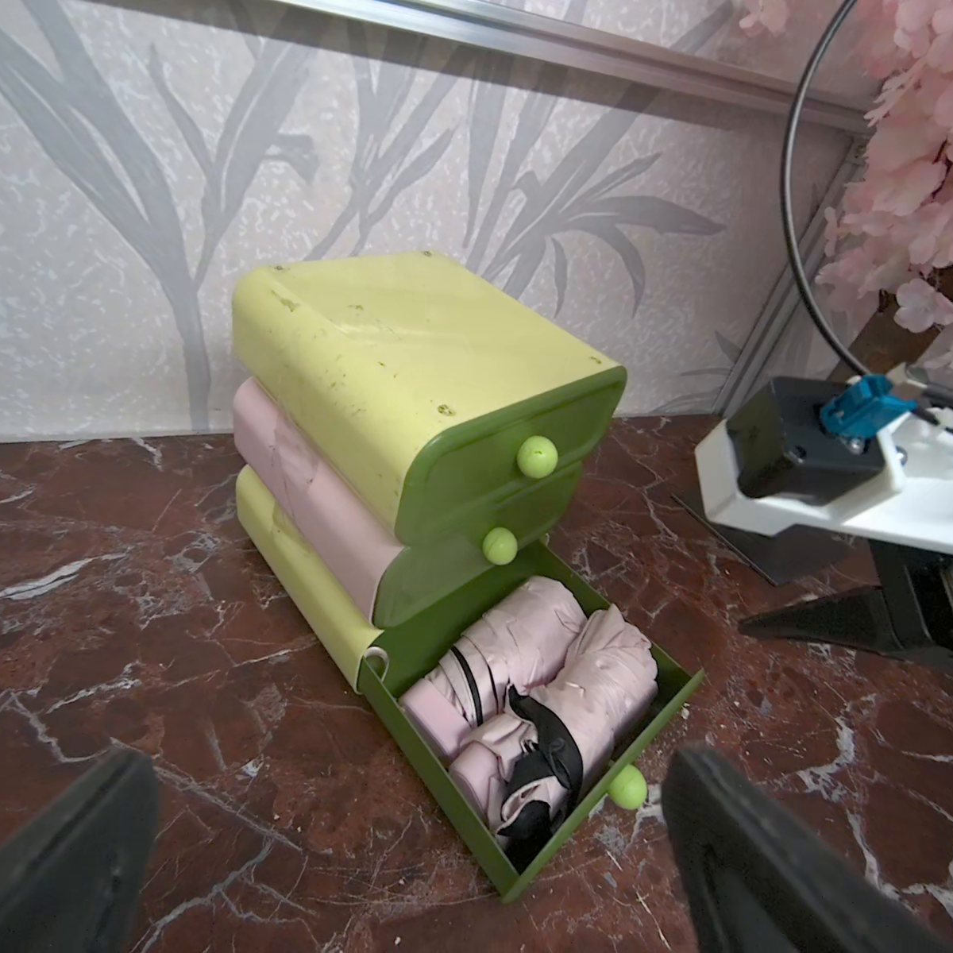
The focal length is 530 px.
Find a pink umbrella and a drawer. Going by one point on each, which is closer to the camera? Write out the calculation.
Pink umbrella: pixel (510, 650), depth: about 37.9 cm
Drawer: pixel (404, 362), depth: about 29.8 cm
Compare the depths: 29.8 < 37.9
Answer: drawer
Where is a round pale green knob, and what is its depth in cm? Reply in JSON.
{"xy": [536, 454], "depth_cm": 31.1}
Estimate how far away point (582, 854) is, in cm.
33.5
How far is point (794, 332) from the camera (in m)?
0.79
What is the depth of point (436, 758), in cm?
34.4
